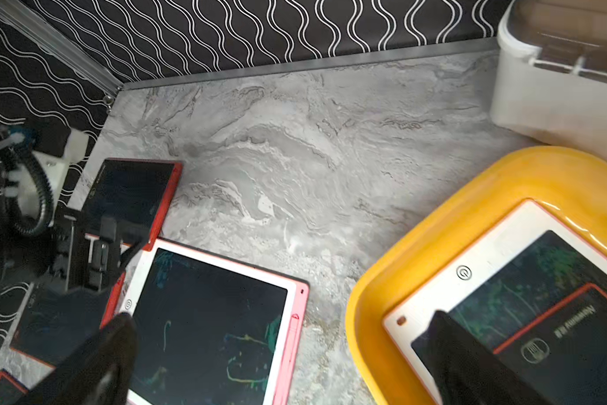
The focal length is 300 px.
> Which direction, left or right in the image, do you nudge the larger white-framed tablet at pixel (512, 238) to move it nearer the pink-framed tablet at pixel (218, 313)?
left
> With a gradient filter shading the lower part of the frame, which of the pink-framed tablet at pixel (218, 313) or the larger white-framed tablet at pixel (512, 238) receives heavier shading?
the pink-framed tablet
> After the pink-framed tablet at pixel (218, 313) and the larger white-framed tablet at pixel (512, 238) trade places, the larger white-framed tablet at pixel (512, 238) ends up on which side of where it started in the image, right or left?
left
